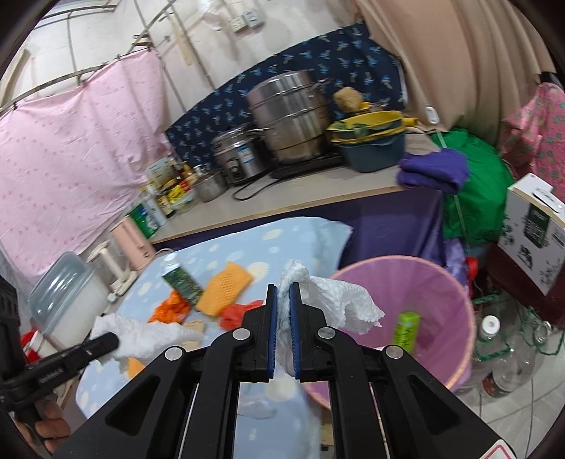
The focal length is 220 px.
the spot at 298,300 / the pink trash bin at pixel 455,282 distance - 25.5 centimetres
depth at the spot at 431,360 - 24.8 centimetres
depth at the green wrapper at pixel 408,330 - 31.7 centimetres
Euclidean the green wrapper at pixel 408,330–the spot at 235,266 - 35.8 centimetres
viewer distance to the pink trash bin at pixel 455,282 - 22.2 centimetres
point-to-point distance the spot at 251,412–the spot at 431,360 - 28.3 centimetres
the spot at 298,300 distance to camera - 10.2 centimetres
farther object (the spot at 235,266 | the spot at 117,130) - the spot at 117,130
